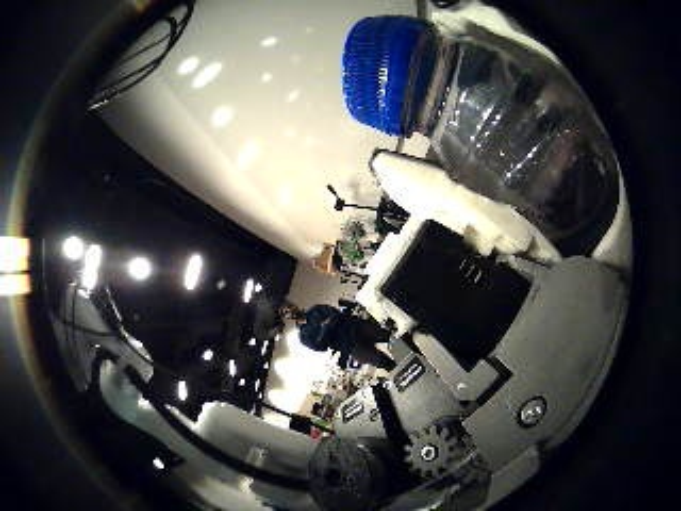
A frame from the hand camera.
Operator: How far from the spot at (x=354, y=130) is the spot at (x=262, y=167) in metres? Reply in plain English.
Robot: My estimate is 0.88 m.
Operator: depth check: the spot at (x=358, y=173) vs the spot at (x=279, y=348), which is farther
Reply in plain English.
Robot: Probably the spot at (x=279, y=348).
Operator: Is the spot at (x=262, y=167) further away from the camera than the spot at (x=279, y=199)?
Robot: no
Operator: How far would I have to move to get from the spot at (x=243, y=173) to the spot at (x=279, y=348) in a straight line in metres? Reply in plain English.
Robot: Roughly 6.31 m.
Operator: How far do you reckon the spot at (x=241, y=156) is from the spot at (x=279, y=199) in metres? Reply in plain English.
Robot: Looks like 0.68 m.
